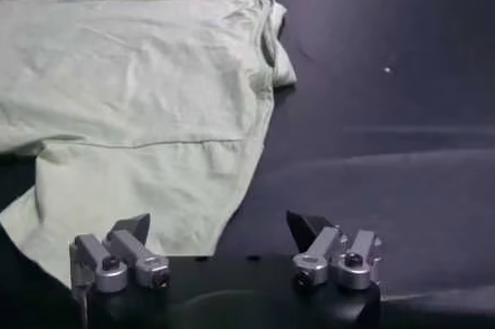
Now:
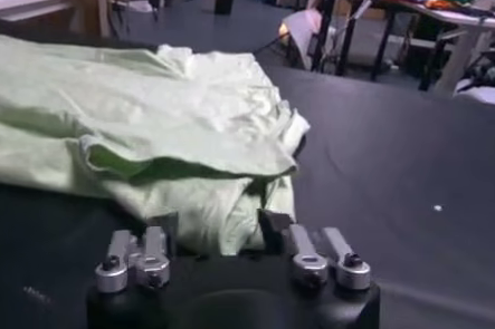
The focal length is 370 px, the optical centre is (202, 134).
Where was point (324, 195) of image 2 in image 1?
[303, 79]
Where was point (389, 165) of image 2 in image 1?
[351, 45]
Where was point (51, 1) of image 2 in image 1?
out of view
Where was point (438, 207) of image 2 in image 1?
[390, 69]
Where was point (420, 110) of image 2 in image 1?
out of view
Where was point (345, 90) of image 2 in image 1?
out of view
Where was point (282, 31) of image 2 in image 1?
out of view
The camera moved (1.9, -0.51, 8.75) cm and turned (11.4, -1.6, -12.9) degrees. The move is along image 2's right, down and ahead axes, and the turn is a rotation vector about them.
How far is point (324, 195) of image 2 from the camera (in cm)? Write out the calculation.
In image 1: (303, 79)
Lens distortion: small
Corrected for the turn = (303, 79) rotated by (-11.4, 1.6, 12.9) degrees = (315, 177)
Parallax in y = 177 − 195 = -18 px
Pixels from centre = 177 − 134 = 43 px
Depth = (focal length × move down − pixels from centre × move ahead) / parallax = (370 × (-0.51) − 43 × 8.75) / (-18) = (-188.7 − 376.25) / (-18) = -564.95 / (-18) = 31.4 cm
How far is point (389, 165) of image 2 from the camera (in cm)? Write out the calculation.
In image 1: (351, 45)
Lens distortion: small
Corrected for the turn = (351, 45) rotated by (-11.4, 1.6, 12.9) degrees = (368, 155)
Parallax in x = 368 − 389 = -21 px
Pixels from centre = 368 − 202 = 166 px
Depth = (focal length × move right − pixels from centre × move ahead) / parallax = (370 × 1.9 − 166 × 8.75) / (-21) = (703 − 1452.5) / (-21) = -749.5 / (-21) = 35.7 cm
